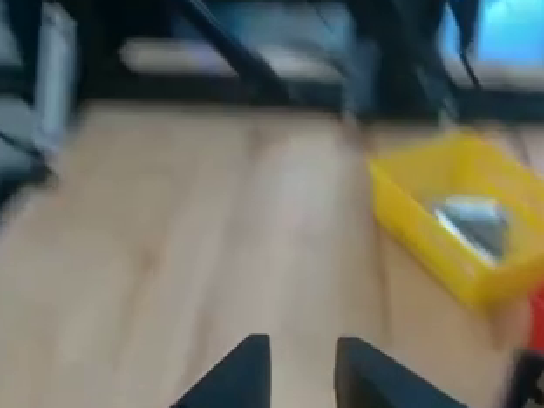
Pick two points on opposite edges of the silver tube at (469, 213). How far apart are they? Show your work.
True span ≈ 6.0 cm
Edge pixels: (449, 197), (505, 241)
Apparent span = √((505 - 449)² + (241 - 197)²) = 71 px
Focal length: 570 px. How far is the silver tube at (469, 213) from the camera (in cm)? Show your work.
Depth = focal length · true span / apparent span = 570 · 6.0 / 71 = 48.2 cm
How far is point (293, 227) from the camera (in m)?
0.492
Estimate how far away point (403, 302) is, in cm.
42.5
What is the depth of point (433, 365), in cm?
38.1
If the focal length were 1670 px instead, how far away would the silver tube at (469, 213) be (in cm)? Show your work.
Depth = focal length · true span / apparent span = 1670 · 6.0 / 71 = 141.1 cm
